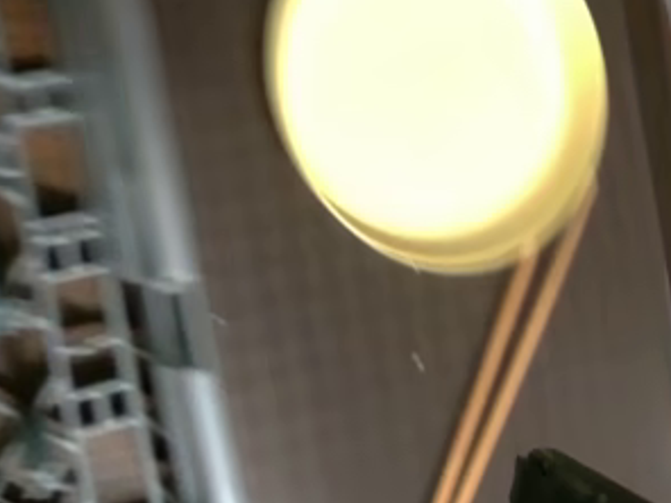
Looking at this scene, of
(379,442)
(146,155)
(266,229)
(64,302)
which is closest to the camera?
(146,155)

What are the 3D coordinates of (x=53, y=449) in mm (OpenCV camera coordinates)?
(-119, 84, 297)

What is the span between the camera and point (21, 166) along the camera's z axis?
0.947ft

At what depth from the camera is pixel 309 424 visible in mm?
361

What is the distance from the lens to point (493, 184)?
1.334 ft

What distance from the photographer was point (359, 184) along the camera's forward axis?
372mm

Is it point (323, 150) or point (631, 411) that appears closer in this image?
point (323, 150)

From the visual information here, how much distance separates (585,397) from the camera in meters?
0.436

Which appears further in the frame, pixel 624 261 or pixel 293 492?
pixel 624 261

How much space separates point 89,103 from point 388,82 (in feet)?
0.519

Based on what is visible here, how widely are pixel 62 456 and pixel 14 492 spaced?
0.079ft

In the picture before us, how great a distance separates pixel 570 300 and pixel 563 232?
0.123ft

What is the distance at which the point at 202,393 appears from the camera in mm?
238

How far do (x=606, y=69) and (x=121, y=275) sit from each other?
11.78 inches

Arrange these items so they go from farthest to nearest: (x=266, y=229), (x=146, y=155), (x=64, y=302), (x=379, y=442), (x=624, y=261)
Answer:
(x=624, y=261) > (x=379, y=442) > (x=266, y=229) > (x=64, y=302) > (x=146, y=155)

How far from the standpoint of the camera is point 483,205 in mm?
404

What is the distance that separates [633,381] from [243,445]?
9.16 inches

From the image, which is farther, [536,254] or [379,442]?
[536,254]

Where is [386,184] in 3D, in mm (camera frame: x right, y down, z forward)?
(24, -34, 379)

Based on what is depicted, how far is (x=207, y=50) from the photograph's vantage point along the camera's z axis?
33.7cm

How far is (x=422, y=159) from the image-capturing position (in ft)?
1.275

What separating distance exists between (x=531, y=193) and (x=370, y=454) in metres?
0.160

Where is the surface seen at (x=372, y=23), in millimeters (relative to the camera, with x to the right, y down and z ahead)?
(17, -114, 375)
